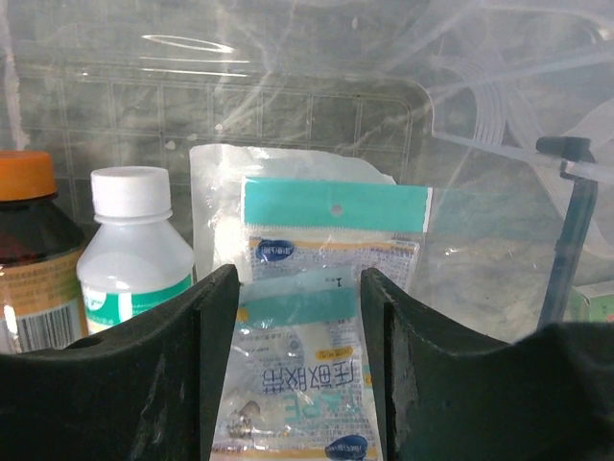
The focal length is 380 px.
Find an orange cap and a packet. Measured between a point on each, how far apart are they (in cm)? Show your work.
Orange cap: pixel (26, 172), depth ≈ 14.4 cm
Packet: pixel (297, 400), depth ≈ 14.1 cm
Difference in the image plane ≈ 13.6 cm
Depth difference = 14.4 - 14.1 = 0.3 cm
Straight-line distance = sqrt(difference in the image plane^2 + depth difference^2) = sqrt(13.6^2 + 0.3^2) = 13.6 cm
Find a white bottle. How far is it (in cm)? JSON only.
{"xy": [135, 266], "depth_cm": 14.5}
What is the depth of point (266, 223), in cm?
15.6
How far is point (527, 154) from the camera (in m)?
0.174
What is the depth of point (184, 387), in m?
0.091
